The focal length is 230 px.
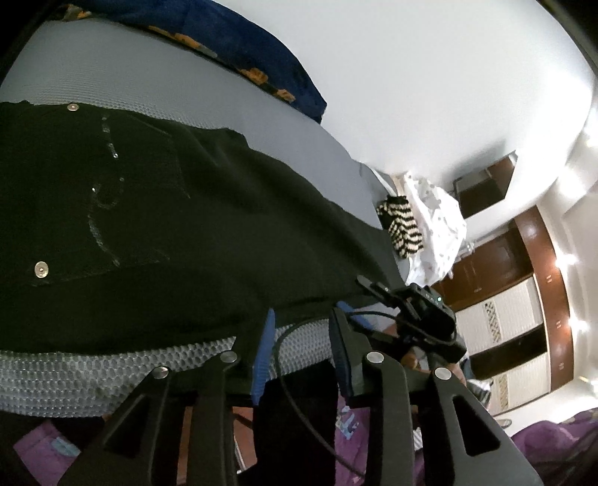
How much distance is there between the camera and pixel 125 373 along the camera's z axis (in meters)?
0.092

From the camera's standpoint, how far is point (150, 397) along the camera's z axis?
53mm

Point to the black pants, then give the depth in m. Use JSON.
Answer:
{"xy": [157, 232], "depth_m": 0.142}

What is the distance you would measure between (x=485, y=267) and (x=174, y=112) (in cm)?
420.4

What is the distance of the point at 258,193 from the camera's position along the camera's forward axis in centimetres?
24.4

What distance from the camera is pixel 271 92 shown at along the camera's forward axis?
45.2cm

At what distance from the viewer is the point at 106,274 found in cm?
10.3

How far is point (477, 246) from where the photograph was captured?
3093 mm

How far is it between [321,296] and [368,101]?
0.688 meters

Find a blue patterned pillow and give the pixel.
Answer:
(262, 49)

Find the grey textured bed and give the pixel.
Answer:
(93, 368)

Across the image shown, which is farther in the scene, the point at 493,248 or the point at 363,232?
the point at 493,248

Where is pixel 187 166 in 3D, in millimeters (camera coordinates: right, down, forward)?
(-99, -76, 175)

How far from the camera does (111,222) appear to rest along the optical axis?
0.113 meters

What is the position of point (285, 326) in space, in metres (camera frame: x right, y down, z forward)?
(-0.014, 0.071, 0.214)

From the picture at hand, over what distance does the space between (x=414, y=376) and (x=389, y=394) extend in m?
0.017

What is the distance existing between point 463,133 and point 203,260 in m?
1.211

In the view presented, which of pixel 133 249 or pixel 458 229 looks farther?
pixel 458 229

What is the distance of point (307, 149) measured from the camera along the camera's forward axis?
0.464 m

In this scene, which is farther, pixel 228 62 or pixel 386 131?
pixel 386 131
